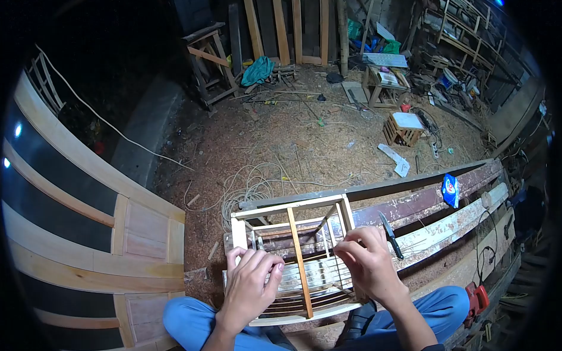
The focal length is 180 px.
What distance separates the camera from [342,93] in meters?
1.783

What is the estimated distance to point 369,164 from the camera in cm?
135.2

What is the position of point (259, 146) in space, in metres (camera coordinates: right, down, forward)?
(-0.183, -0.245, 1.531)

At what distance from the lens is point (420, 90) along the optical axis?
4.990 ft

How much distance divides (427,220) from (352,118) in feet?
3.818

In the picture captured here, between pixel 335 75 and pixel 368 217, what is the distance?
6.123 feet

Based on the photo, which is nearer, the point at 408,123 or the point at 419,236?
the point at 419,236

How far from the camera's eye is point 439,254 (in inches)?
30.87

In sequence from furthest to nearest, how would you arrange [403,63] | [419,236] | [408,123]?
[403,63] > [408,123] > [419,236]

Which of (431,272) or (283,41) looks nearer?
(431,272)

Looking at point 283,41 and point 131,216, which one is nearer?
point 131,216

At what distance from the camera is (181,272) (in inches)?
40.96

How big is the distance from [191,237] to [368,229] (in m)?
1.287

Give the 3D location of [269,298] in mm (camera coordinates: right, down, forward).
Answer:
(-18, 190, 234)

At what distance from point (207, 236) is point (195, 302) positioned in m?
0.967

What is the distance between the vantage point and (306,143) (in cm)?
149.5

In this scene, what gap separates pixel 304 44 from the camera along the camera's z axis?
190.3 centimetres

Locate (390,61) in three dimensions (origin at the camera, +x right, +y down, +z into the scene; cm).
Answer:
(142.8, -149.4, 171.5)

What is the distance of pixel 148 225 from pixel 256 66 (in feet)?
6.207

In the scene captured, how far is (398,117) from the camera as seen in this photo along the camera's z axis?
4.058 feet

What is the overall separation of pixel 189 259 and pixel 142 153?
139.3 centimetres

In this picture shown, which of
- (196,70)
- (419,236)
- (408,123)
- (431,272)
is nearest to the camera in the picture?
(419,236)

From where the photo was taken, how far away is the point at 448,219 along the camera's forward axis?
22.76 inches
